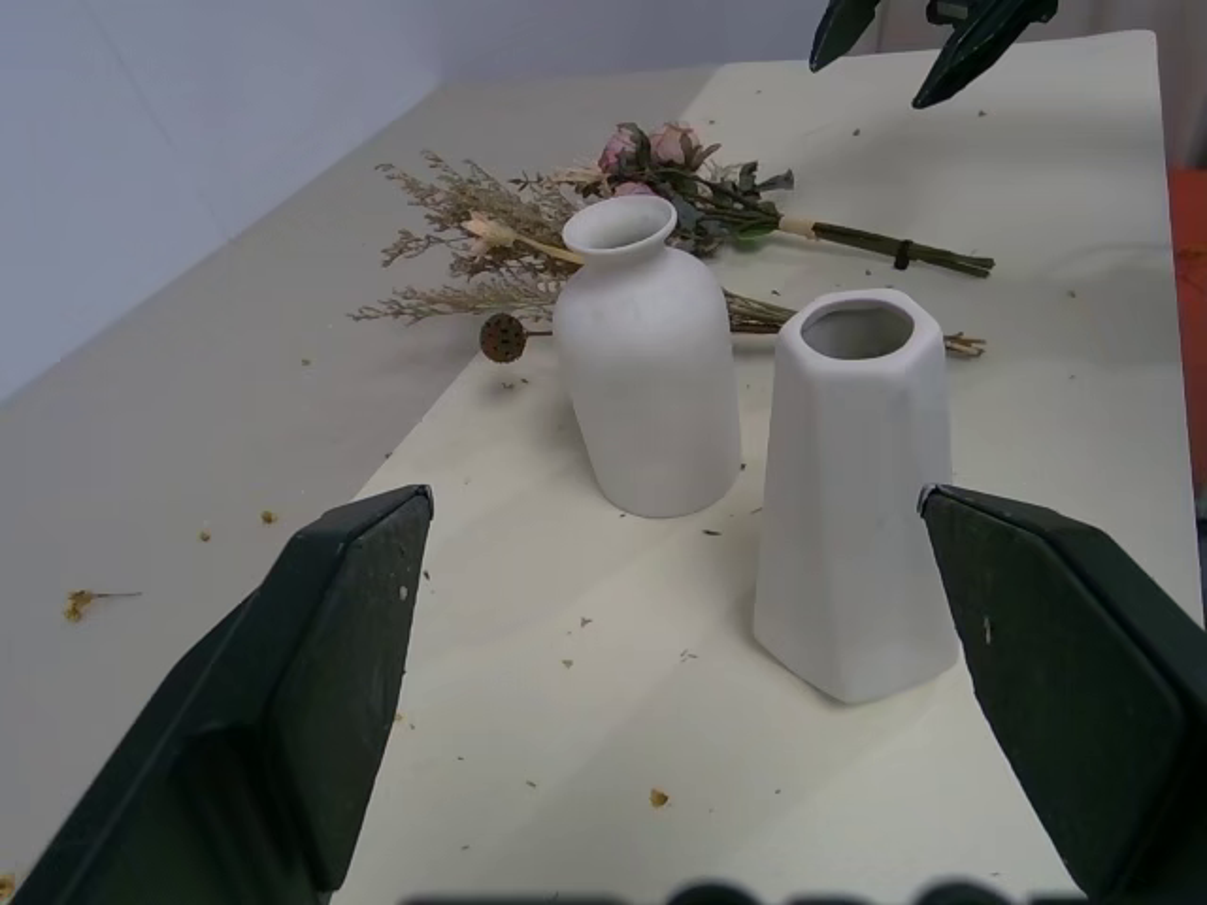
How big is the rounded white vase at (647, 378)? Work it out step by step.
True size ≈ 13.9 cm
Edges: (624, 199), (665, 515)
Size in pixels = √((665 − 624)² + (515 − 199)²) = 319 px
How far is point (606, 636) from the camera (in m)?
0.307
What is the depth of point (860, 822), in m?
0.237
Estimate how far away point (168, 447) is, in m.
0.475
